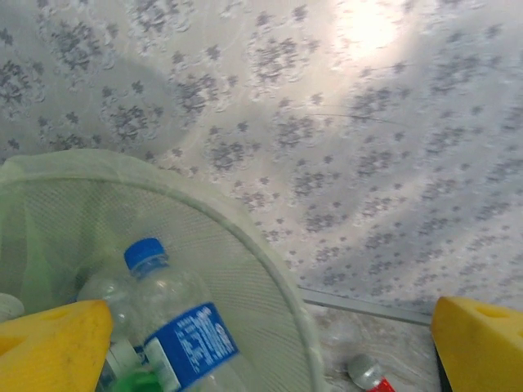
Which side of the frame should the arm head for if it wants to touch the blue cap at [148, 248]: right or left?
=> left
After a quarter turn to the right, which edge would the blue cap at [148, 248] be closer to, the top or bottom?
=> top
